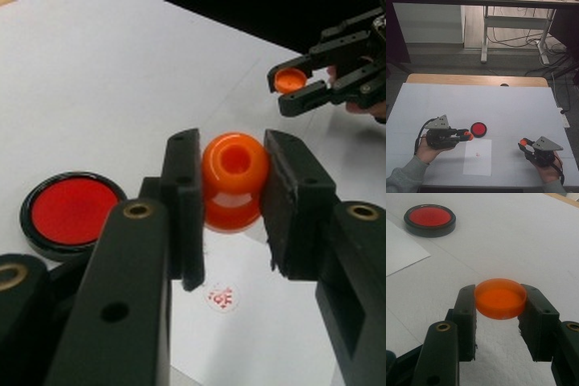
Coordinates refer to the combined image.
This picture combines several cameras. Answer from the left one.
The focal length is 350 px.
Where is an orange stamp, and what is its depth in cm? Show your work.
Position in the image: (234, 182)
Opposite edges: (235, 132), (235, 230)
Size in pixels = 230 - 132 = 98 px
True size ≈ 3.0 cm
Depth = focal length · true size / size in pixels = 350 · 3.0 / 98 = 10.7 cm
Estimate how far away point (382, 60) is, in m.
0.28
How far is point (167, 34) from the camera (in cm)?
44.9
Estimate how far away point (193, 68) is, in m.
0.41
